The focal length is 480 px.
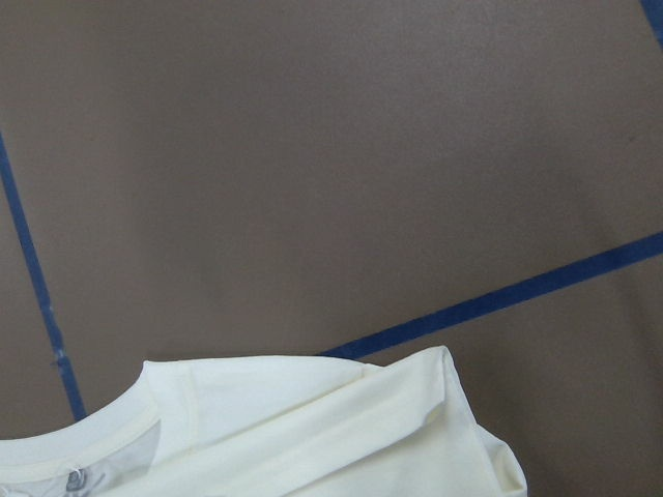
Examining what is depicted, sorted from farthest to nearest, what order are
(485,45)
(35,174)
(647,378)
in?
(35,174) → (485,45) → (647,378)

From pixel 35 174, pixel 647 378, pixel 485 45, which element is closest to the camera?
pixel 647 378

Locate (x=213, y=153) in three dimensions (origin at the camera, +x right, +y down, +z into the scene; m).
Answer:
(-0.073, -0.057, 0.295)

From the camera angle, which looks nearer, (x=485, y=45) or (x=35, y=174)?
(x=485, y=45)

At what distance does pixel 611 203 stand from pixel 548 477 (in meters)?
0.141

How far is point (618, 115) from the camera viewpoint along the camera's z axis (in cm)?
23.8

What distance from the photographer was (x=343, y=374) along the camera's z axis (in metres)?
0.263

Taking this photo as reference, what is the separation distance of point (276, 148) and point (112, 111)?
120 millimetres

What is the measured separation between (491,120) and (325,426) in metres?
0.188

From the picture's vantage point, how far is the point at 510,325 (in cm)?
24.8

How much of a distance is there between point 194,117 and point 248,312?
12.6 centimetres

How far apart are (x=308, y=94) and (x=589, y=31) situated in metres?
0.151

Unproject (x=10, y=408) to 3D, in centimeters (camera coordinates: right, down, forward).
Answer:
(-22.0, 11.0, 32.5)

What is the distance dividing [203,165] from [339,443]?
18.3 cm

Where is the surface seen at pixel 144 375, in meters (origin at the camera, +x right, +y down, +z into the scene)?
(-0.116, 0.079, 0.296)

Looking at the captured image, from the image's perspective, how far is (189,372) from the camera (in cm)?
28.7

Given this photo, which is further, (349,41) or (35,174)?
(35,174)

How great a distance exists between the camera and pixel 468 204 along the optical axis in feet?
0.836

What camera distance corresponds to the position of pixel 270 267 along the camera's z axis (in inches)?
11.11

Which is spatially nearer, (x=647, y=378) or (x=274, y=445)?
(x=647, y=378)

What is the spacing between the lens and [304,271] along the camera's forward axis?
277 mm

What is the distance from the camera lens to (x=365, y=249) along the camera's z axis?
0.269m

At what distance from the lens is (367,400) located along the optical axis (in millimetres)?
258
